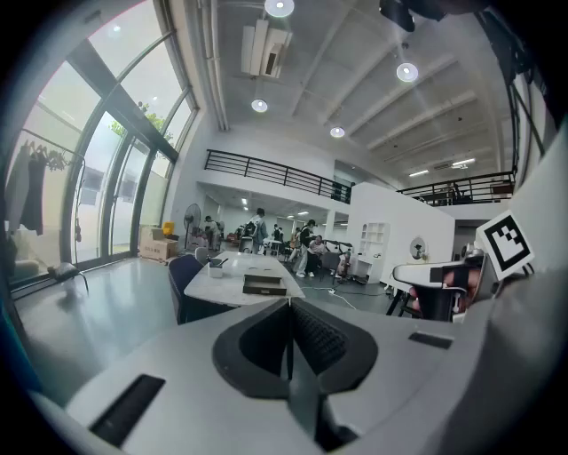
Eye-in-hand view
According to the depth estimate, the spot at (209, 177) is four hundred fourteen centimetres from the camera.
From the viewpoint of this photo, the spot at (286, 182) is four hundred ninety-eight centimetres away.
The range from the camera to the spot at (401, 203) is three hundred twenty centimetres.
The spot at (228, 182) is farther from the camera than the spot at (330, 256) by one hundred thirty centimetres.
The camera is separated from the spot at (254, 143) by four hundred sixty-four centimetres.
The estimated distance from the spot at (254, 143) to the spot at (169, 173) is three hundred twenty-four centimetres.
